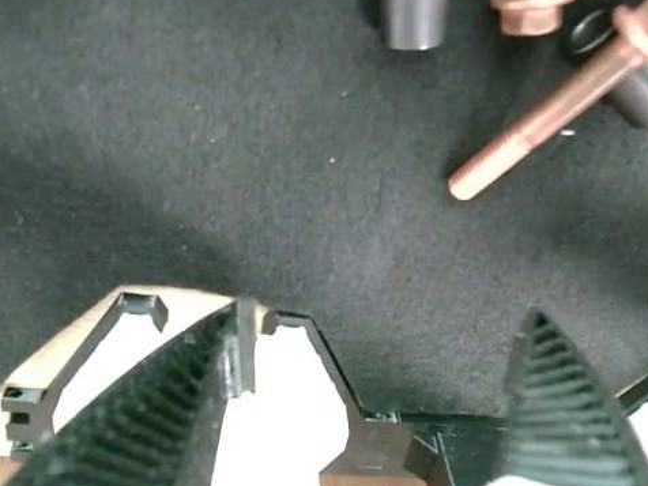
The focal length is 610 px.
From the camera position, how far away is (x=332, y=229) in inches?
7.89

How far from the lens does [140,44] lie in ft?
0.554

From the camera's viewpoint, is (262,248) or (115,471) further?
(262,248)

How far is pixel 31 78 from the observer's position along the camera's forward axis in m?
0.172

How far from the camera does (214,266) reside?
0.206 m

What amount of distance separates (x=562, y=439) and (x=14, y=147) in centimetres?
16.7

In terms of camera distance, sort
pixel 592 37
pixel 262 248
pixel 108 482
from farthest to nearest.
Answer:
pixel 262 248 → pixel 592 37 → pixel 108 482

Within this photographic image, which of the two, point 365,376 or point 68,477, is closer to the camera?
point 68,477

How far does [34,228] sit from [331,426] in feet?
0.421

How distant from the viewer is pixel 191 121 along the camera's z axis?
0.592 ft

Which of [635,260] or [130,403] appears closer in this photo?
[130,403]

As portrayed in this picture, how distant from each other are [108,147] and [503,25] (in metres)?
0.117

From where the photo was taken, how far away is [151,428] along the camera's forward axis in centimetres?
9.3

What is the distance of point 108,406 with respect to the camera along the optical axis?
0.310ft

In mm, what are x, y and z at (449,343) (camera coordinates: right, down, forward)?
(46, 37, 227)

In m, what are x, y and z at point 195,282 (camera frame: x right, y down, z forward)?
(-0.044, 0.013, 0.209)

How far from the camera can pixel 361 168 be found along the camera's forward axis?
7.48 inches

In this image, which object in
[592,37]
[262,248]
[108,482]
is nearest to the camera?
[108,482]

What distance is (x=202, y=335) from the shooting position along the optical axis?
116mm

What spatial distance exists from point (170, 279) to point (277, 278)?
3.6 centimetres

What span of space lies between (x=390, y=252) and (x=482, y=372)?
0.218 ft

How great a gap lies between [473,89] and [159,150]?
0.094 meters

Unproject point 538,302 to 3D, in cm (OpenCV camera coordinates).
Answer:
(7.6, 2.1, 21.9)
